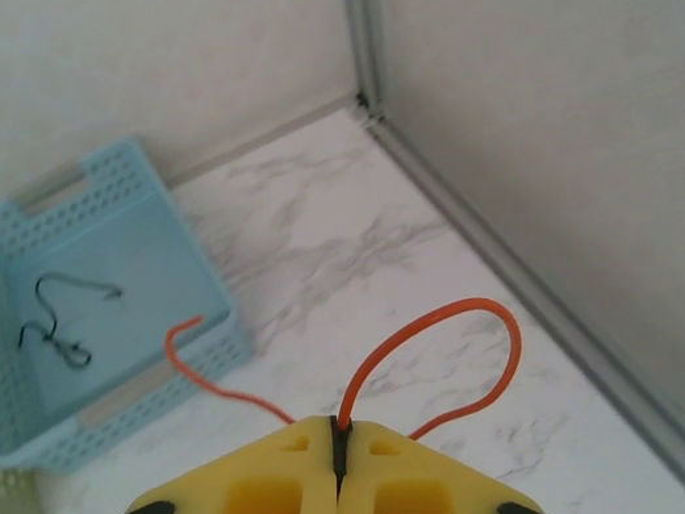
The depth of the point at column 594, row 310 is 19 inches.
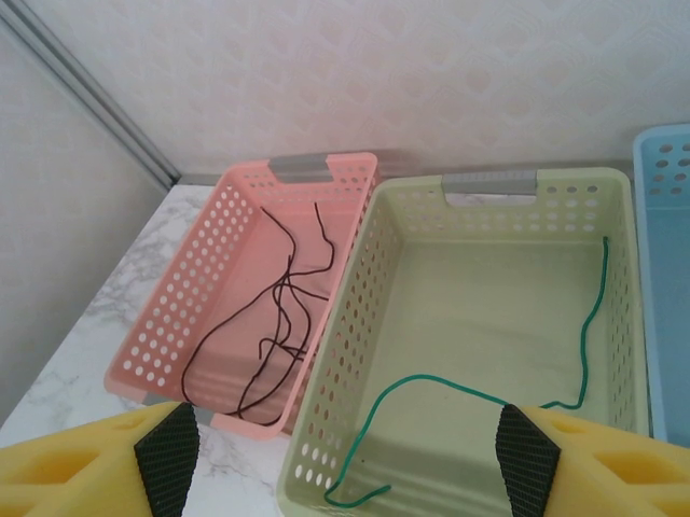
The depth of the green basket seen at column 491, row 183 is 14 inches.
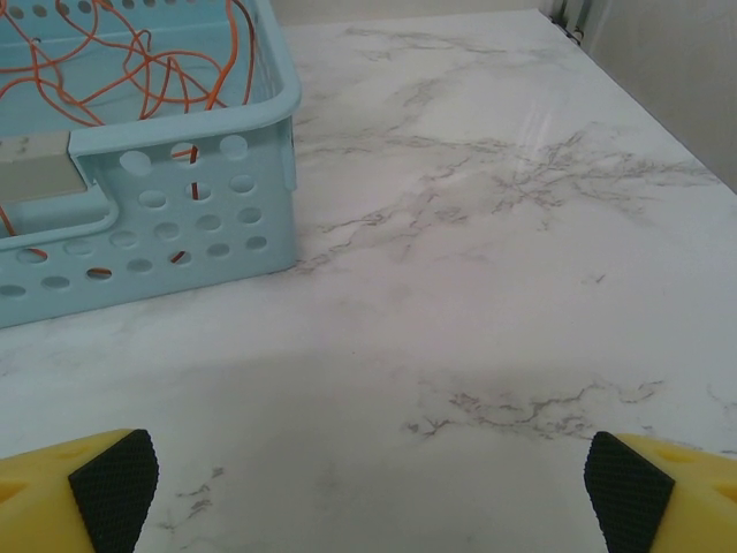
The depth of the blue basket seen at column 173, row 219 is 6 inches.
